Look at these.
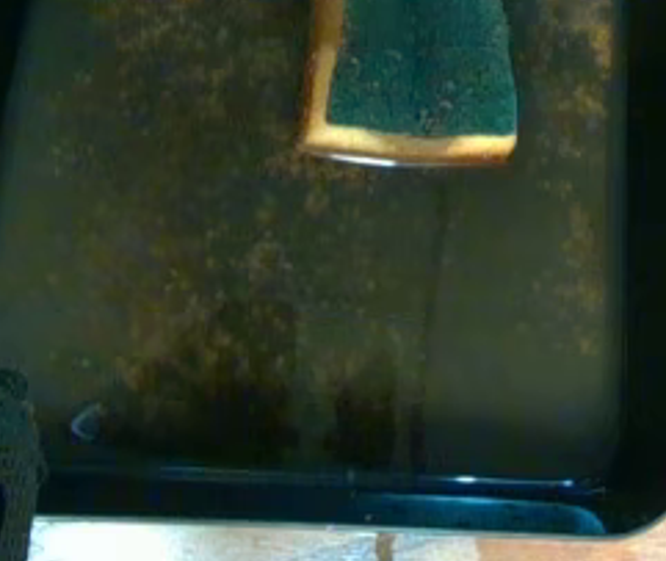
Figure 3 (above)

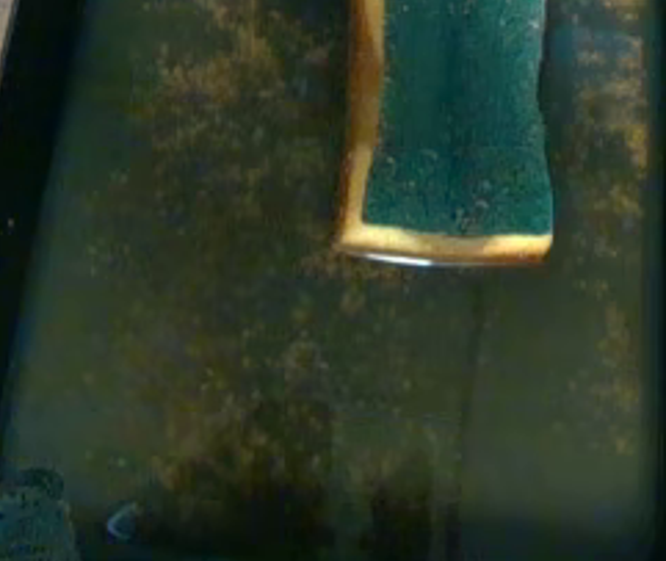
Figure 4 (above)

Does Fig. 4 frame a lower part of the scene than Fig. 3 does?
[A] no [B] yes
A
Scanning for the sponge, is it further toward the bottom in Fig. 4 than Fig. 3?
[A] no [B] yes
B
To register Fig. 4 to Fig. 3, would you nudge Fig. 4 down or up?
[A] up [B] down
A
